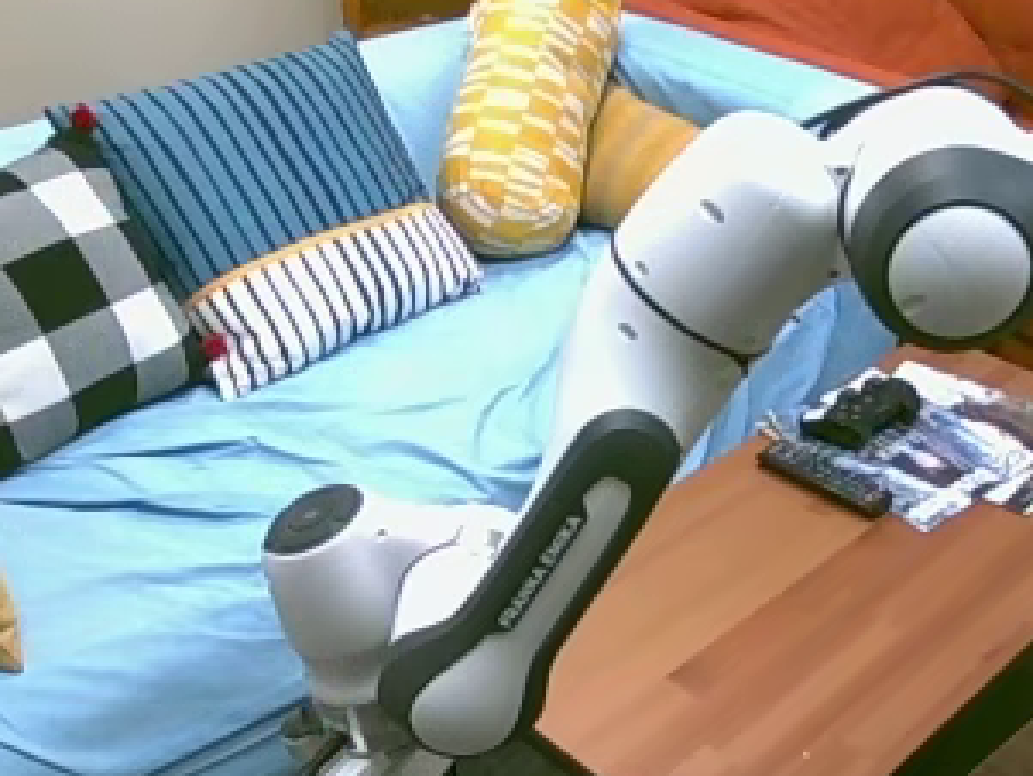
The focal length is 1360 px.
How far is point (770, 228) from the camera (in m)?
0.73
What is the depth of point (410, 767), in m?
0.97
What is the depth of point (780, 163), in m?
0.72
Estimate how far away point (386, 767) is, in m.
0.95
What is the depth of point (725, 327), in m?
0.76
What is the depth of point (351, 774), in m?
0.92
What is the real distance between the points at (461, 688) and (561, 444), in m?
0.16
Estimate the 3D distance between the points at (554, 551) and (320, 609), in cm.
18.2
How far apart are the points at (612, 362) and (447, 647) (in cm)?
19.2
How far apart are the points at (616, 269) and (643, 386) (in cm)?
6.8
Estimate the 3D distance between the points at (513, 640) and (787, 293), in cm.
25.4
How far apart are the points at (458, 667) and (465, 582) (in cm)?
6.5
